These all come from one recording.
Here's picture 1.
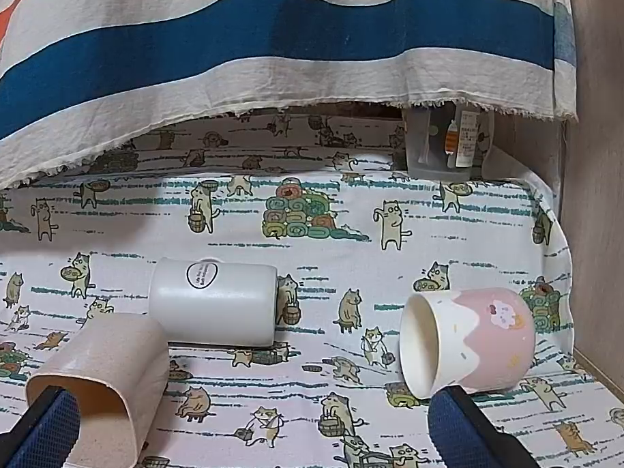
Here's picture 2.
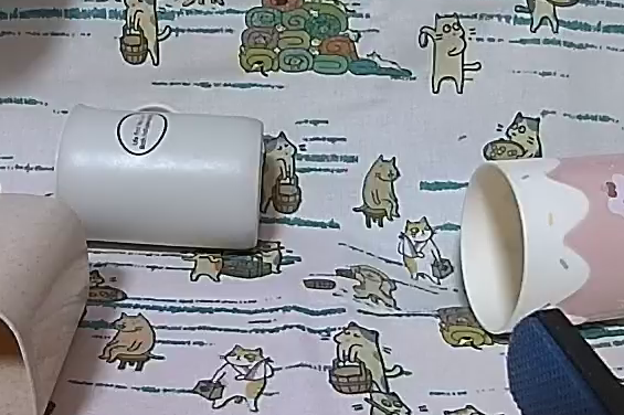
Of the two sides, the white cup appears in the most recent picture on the left.
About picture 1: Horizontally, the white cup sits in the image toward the left.
